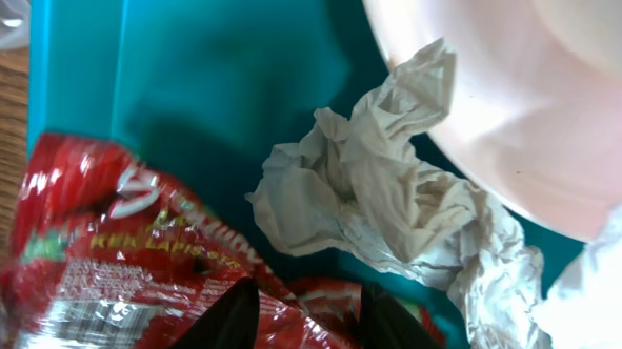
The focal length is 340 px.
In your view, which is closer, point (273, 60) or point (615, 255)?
point (615, 255)

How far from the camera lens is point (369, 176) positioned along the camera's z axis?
73 mm

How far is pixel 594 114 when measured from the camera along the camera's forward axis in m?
0.096

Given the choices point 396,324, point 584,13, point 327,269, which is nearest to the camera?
point 396,324

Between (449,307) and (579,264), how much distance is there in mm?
56

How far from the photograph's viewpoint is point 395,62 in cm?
8.1

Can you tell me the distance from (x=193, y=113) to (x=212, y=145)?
1.2cm

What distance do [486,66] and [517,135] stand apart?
0.021 m

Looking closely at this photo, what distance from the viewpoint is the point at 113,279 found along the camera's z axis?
0.335 ft

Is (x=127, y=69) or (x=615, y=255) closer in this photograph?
(x=615, y=255)

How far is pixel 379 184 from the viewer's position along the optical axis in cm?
7.2

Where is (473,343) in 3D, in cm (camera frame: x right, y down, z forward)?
(4.5, 4.7, 9.4)

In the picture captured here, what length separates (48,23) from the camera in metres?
0.089

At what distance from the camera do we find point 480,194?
82 mm

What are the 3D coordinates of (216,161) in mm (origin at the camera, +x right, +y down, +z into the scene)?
(-31, -4, 111)

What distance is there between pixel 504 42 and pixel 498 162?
0.032 metres

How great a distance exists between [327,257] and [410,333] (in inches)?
2.19

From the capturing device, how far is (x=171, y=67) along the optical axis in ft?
0.339

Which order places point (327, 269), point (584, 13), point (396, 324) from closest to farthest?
point (396, 324), point (584, 13), point (327, 269)

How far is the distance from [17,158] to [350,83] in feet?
0.377

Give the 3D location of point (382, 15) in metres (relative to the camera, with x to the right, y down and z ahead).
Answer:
(0.017, -0.038, 0.080)

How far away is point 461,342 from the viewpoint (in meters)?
0.127

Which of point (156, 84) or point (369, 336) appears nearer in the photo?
point (369, 336)
